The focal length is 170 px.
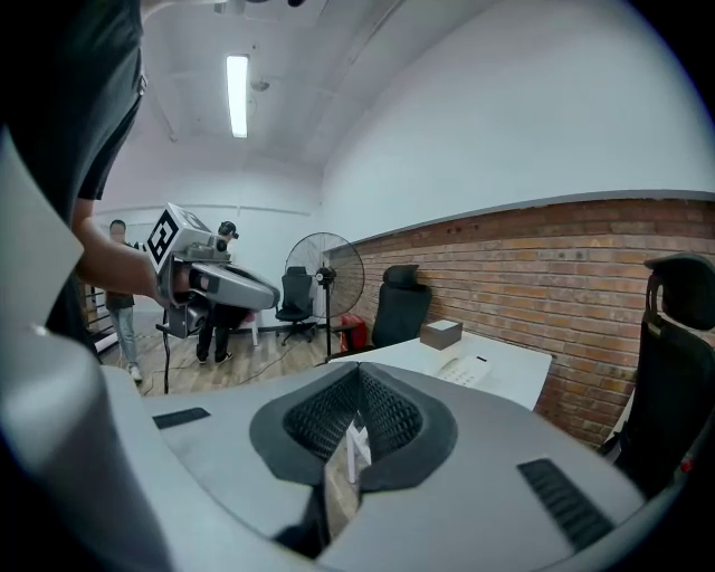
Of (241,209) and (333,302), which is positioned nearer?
(333,302)

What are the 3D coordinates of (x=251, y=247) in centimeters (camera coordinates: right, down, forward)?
(-184.9, -59.8, 261.5)

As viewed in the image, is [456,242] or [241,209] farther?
[241,209]

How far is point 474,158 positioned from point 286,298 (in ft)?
9.31

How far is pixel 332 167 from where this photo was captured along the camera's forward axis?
8.568 feet

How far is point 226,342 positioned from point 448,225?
252.8cm

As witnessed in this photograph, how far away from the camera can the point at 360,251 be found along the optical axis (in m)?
2.10

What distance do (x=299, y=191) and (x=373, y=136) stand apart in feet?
6.29

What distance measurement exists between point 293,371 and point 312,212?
2.72 m

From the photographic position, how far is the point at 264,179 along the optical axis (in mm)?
2589

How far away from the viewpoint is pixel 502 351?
617 millimetres

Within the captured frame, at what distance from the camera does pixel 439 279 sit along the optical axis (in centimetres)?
111.3

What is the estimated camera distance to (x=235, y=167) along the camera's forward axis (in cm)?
230.4

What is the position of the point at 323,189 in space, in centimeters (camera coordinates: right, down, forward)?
(-68.7, -181.2, 302.5)

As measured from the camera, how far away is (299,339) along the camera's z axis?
261.5 centimetres

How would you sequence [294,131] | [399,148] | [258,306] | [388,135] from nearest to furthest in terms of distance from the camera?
[258,306] < [399,148] < [388,135] < [294,131]

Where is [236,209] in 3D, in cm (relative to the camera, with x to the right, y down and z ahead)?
(-212.5, -126.0, 242.7)

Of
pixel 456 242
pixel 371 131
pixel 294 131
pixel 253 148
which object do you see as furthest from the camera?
pixel 253 148

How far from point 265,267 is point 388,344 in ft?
8.20

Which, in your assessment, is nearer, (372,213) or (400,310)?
(400,310)

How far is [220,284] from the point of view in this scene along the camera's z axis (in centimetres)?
15.0

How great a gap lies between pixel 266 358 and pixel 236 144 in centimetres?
356.4

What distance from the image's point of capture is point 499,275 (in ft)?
2.47
